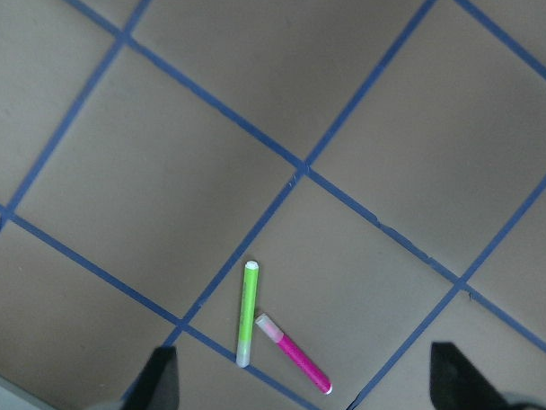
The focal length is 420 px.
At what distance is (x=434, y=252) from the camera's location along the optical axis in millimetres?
496

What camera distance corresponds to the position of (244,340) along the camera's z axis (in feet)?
1.64

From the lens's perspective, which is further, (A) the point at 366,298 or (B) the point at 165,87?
(A) the point at 366,298

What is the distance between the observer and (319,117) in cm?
45.8

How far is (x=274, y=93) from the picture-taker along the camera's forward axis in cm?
45.1

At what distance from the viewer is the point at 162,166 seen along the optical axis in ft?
1.52

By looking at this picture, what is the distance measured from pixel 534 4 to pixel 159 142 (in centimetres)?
42.7

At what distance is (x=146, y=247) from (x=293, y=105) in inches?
9.17

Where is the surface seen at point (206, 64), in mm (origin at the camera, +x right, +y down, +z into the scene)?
(-70, -149, 443)

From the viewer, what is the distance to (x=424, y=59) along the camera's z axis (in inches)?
17.63

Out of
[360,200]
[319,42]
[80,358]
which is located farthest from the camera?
[80,358]

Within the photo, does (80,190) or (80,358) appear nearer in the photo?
(80,190)

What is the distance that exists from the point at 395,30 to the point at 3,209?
1.562 feet

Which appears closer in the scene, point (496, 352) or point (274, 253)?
point (274, 253)

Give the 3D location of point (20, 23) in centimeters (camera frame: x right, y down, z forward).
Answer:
(-26.2, -18.8, 42.8)

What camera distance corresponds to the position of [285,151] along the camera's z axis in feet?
1.53

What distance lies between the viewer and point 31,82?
1.448 feet

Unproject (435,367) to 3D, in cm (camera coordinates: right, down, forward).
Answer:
(5.4, 5.4, 14.0)

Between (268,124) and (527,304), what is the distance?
1.263 ft

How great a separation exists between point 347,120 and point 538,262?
0.953 ft

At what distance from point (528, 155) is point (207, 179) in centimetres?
36.4

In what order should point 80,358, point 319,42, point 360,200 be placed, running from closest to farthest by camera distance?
point 319,42 → point 360,200 → point 80,358

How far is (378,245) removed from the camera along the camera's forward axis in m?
0.49
